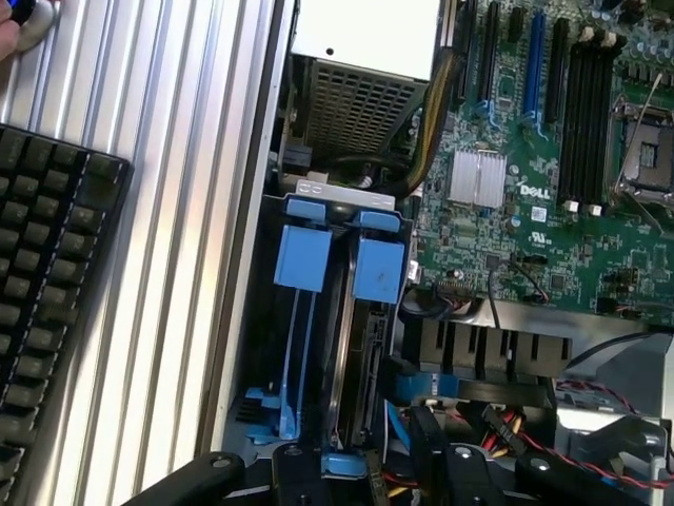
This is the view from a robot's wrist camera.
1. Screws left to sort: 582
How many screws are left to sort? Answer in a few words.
582 screws
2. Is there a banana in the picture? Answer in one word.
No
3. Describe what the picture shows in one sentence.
An opened computer with a green circuit board, blue plastic drive brackets and bundles of wires sits beside a ridged metal surface with a black keyboard on it.
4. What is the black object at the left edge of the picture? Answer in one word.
Keyboard
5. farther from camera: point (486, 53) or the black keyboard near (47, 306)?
point (486, 53)
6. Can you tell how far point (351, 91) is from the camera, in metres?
0.197
